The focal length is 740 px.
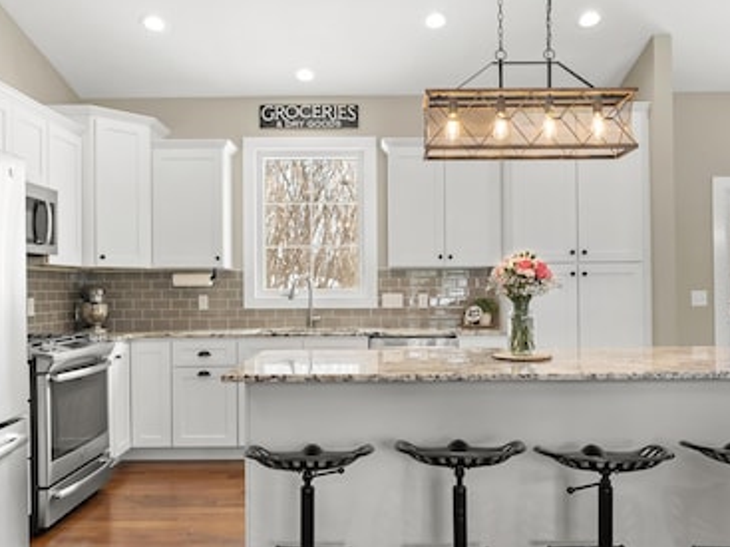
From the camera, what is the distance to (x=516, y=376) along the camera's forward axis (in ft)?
8.90

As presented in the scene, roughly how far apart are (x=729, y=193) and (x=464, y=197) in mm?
2108

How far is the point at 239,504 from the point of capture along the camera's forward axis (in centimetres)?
418

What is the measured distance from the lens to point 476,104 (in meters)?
3.00

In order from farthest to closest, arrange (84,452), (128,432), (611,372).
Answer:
(128,432), (84,452), (611,372)

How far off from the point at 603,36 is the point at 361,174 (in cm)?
198

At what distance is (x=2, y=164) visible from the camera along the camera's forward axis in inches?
115

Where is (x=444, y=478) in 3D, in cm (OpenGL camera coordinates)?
(33, -84, -303)

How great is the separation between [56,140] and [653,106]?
3962 mm

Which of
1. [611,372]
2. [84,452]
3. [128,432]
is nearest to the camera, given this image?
[611,372]

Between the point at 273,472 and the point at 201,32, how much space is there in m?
3.23

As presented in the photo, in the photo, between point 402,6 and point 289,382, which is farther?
point 402,6

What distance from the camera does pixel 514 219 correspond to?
17.2ft

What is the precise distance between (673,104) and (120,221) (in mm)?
4141

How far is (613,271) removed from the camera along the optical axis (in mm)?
5178

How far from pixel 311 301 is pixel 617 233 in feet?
7.51

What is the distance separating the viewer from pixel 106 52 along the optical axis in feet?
17.3

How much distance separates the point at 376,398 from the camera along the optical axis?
304 cm

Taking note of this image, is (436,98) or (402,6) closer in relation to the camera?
(436,98)

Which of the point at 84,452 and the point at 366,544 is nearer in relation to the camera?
the point at 366,544

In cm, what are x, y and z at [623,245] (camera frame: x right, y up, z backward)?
(181, 19, -519)

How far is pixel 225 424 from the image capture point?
516 cm

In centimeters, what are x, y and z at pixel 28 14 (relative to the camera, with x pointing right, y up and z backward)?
(-218, 167, -485)
